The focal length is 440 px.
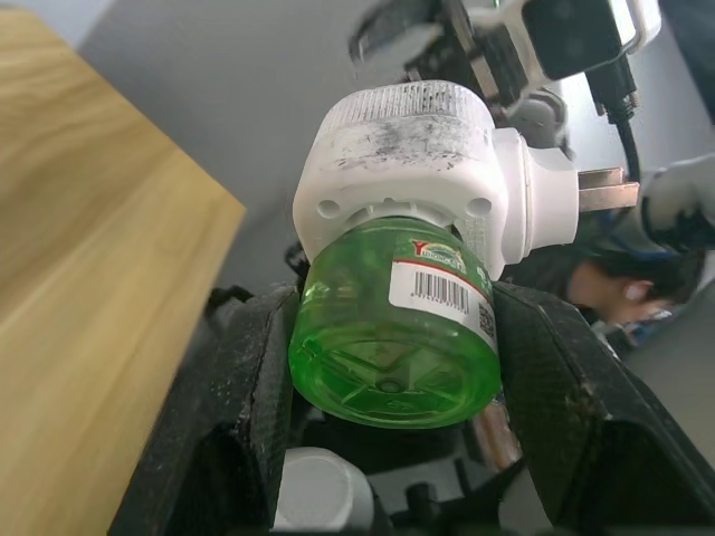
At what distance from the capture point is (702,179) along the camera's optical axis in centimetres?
26.1

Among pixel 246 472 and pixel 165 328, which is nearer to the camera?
pixel 246 472

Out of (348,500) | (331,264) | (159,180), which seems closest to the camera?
(331,264)

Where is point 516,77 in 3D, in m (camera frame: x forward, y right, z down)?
(0.201, 0.074, -0.086)

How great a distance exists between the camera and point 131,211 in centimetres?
37.6

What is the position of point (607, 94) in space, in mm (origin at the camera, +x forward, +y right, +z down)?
(208, 120, -82)

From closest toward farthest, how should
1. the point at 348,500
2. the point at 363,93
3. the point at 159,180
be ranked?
the point at 363,93, the point at 348,500, the point at 159,180

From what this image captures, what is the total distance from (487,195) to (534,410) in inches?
1.81

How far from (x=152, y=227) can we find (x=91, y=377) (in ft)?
0.54

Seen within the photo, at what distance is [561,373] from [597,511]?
0.80 inches

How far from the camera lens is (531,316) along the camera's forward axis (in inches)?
2.99

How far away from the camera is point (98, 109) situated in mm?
437

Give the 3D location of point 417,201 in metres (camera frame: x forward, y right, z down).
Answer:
(0.097, 0.013, -0.014)

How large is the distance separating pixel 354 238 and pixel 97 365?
0.809 ft

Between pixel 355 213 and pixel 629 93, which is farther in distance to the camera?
pixel 629 93

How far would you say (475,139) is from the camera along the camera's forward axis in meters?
0.10

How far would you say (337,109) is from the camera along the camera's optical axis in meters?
0.12

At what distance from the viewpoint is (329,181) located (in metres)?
0.10

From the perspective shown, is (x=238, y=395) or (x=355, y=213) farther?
(x=355, y=213)

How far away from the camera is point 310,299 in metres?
0.09

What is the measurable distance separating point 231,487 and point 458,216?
70mm

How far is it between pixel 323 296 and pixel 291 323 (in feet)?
0.04

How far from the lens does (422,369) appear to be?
0.08 metres
